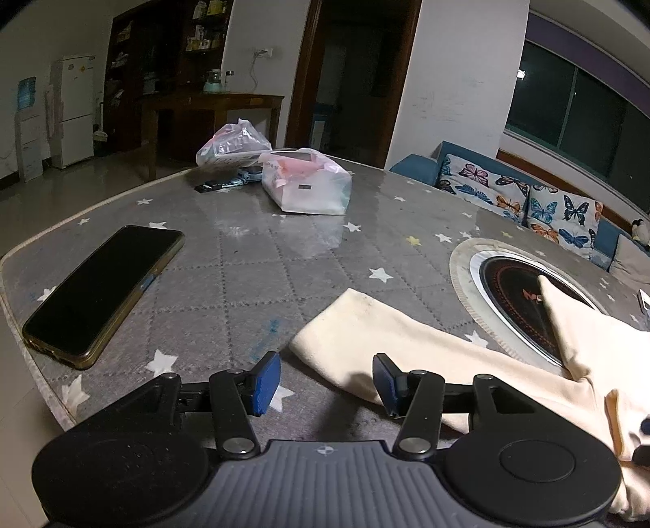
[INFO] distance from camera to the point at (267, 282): 24.1 cm.
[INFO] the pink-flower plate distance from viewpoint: No pink-flower plate in view.
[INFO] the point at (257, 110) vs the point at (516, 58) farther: The point at (257, 110).
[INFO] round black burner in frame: Yes.
